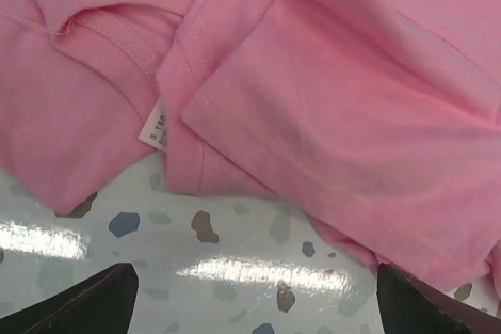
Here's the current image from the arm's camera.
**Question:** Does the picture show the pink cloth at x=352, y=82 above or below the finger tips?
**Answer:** The pink cloth at x=352, y=82 appears above the finger tips in the picture.

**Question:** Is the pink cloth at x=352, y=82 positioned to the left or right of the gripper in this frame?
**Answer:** I'm going with right.

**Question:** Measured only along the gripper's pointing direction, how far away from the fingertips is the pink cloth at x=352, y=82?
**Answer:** It's 11.5 cm.

